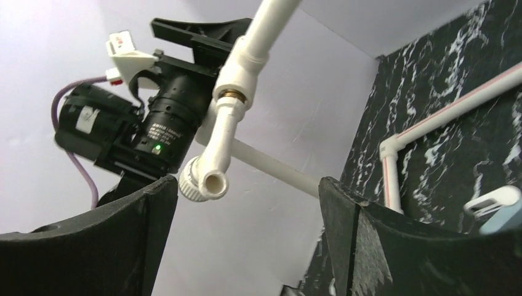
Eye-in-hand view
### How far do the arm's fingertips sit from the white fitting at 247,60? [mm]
132 mm in a straight line.

